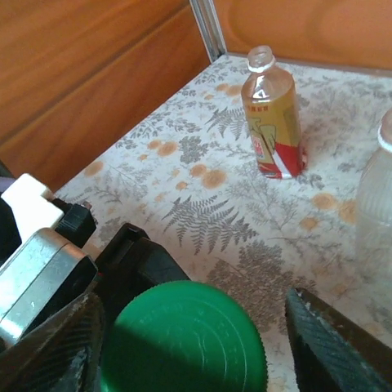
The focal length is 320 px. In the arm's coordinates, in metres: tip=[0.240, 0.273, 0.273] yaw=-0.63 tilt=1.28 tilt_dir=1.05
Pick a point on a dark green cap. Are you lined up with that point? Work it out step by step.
Dark green cap: at (182, 338)
Going straight down, the gripper lands at: (193, 305)
Error right in the picture ≈ -0.001 m
Error up in the picture ≈ -0.013 m
Picture right, in the arm's axes = (cos(yaw), sin(yaw)) = (cos(-0.63), sin(-0.63)) = (0.808, -0.589)
Picture up, in the arm's axes = (-sin(yaw), cos(yaw)) = (0.589, 0.808)
Move = error right × picture right + error up × picture up = -0.001 × (0.808, -0.589) + (-0.013) × (0.589, 0.808) = (-0.008, -0.010) m
Target = tip + move = (0.240, 0.273) + (-0.008, -0.010) = (0.232, 0.263) m
Length of the move = √((-0.008)² + (-0.010)²) = 0.013 m
Lined up (within 0.02 m)? 0.013 < 0.02, so yes
